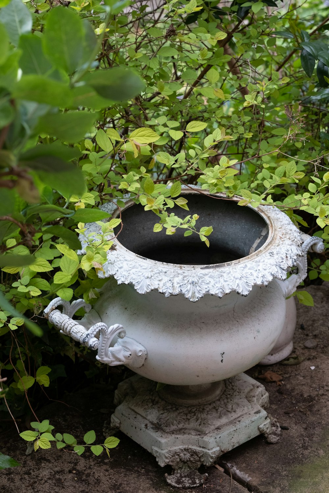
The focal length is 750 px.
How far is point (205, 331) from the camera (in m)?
1.390
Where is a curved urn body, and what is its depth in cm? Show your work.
Location: (196, 331)
Endpoints: (100, 318), (279, 334)
Size in the image = √((279 − 100)² + (334 − 318)²) = 180 px
Actual size ≈ 33.8 cm
Depth = focal length × actual size / size in the image = 750 × 33.8 / 180 = 140.8 cm
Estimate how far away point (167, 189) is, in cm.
140.0
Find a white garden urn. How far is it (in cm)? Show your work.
Location: (194, 327)
Endpoints: (167, 480), (224, 196)
Size in the image = √((224 − 167)² + (480 − 196)²) = 290 px
Actual size ≈ 56.4 cm
Depth = focal length × actual size / size in the image = 750 × 56.4 / 290 = 145.9 cm
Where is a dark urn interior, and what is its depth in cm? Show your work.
Location: (189, 248)
Endpoints: (119, 235), (266, 230)
Size in the image = √((266 − 119)² + (235 − 230)²) = 147 px
Actual size ≈ 32.5 cm
Depth = focal length × actual size / size in the image = 750 × 32.5 / 147 = 165.8 cm
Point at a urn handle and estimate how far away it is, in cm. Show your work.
Location: (99, 329)
Endpoints: (47, 306), (143, 363)
Size in the image = √((143 − 47)² + (363 − 306)²) = 112 px
Actual size ≈ 20.4 cm
Depth = focal length × actual size / size in the image = 750 × 20.4 / 112 = 136.6 cm
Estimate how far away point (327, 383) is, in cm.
176.0
